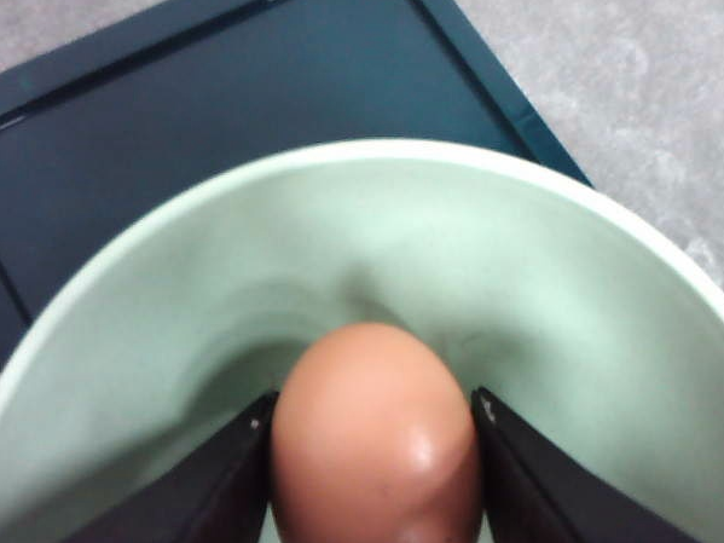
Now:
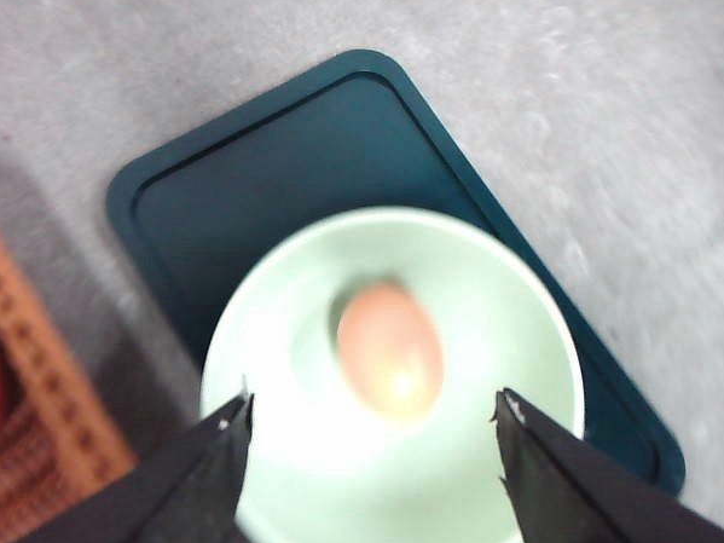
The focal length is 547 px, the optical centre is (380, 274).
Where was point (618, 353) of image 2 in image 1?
out of view
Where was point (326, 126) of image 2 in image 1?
[301, 45]
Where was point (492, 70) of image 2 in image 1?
out of view
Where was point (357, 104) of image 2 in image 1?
[350, 14]
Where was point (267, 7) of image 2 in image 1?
out of view
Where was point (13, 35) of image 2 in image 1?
out of view
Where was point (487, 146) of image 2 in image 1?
[556, 86]
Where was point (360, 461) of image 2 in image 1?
out of view
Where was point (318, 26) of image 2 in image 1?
out of view
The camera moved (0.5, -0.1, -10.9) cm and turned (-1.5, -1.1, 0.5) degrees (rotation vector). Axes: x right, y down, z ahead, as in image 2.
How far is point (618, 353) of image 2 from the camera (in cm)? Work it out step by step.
Same point in image 1: out of view, so can't triangulate
Depth by eye ~ 27.2 cm
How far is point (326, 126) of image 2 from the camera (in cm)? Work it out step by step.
Same point in image 1: (301, 45)
Lens distortion: small
Corrected for the turn = (301, 45) rotated by (1.5, 1.1, -0.5) degrees = (309, 29)
Disparity in y = 29 - 126 = -97 px
Pixels from centre = 29 - 274 = -245 px
Depth = (focal length * move down - pixels from centre * move ahead) / disparity = (547 * (-0.1) - (-245) * (-10.9)) / (-97) = (-54.7 - 2670.5) / (-97) = -2725.2 / (-97) = 28.1 cm
